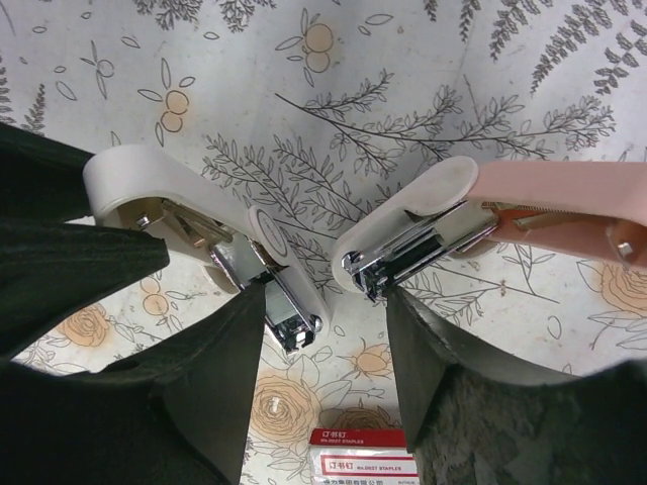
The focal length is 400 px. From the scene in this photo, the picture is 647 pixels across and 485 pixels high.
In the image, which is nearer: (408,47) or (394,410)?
(408,47)

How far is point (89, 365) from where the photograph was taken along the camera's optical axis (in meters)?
0.201

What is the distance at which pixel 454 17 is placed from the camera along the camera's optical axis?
135mm

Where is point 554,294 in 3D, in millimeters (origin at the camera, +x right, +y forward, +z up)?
(92, 159, -19)

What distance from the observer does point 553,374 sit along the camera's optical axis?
0.229 ft

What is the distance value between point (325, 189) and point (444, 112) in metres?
0.053

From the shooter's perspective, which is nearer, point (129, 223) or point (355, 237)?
point (129, 223)

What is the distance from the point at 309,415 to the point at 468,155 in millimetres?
139

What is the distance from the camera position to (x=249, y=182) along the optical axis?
0.162m

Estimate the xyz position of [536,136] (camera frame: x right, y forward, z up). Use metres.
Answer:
(0.076, 0.143, 0.040)

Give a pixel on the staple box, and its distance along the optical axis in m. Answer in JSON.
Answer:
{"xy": [364, 460], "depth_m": 0.170}

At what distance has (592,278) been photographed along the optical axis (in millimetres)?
155

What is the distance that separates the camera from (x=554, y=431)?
1.79 inches

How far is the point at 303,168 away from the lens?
157mm

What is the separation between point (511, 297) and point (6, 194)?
170 millimetres

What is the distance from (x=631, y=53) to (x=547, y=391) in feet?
0.472

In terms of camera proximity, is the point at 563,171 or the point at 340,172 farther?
the point at 340,172

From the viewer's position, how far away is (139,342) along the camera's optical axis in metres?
0.192
